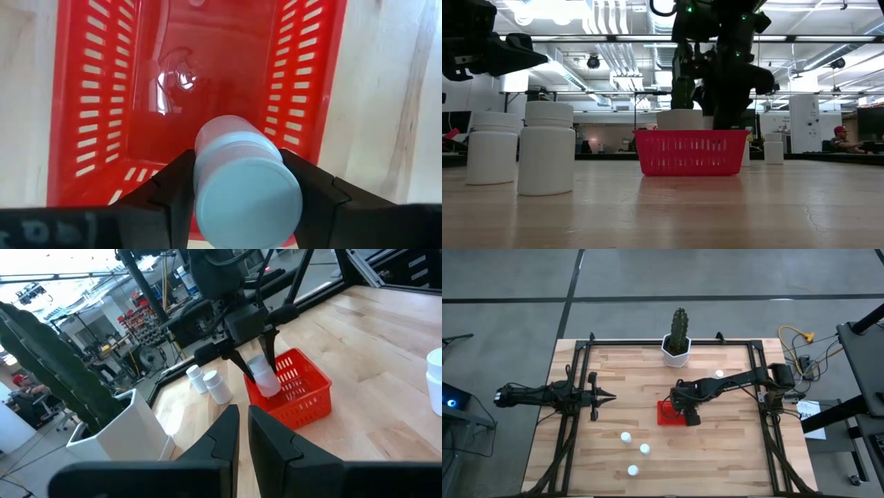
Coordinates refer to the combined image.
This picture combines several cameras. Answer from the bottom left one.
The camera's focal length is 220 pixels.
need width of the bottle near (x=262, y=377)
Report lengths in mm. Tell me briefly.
From the image, the width of the bottle near (x=262, y=377) is estimated at 36 millimetres.
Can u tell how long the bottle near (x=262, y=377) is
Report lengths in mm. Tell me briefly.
The length of the bottle near (x=262, y=377) is about 78 millimetres.
